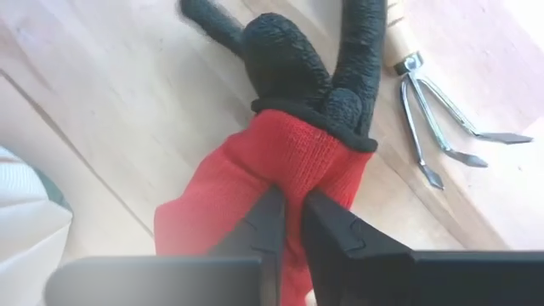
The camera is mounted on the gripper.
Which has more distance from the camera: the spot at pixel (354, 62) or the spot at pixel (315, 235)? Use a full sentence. Measured from the camera, the farther of the spot at pixel (315, 235) and the spot at pixel (354, 62) is the spot at pixel (354, 62).
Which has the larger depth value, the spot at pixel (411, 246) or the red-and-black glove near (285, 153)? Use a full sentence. Depth comparison of the spot at pixel (411, 246) and the red-and-black glove near (285, 153): the farther is the spot at pixel (411, 246).
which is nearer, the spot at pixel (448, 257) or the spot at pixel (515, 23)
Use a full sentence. Between the spot at pixel (448, 257) and the spot at pixel (515, 23), the one more in the foreground is the spot at pixel (448, 257).
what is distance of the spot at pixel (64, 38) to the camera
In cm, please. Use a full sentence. From where the picture was taken, the spot at pixel (64, 38) is about 14.7 cm away.
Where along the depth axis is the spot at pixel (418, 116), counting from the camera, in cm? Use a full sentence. The z-distance from the camera to the spot at pixel (418, 116) is 14.5 cm.
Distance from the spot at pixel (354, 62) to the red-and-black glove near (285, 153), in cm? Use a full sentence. distance from the red-and-black glove near (285, 153) to the spot at pixel (354, 62) is roughly 4.4 cm
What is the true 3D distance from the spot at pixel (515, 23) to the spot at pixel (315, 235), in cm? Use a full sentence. The spot at pixel (515, 23) and the spot at pixel (315, 235) are 15.6 cm apart.
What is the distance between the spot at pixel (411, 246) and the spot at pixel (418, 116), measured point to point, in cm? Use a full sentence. From the spot at pixel (411, 246) to the spot at pixel (418, 116) it is 7.1 cm.
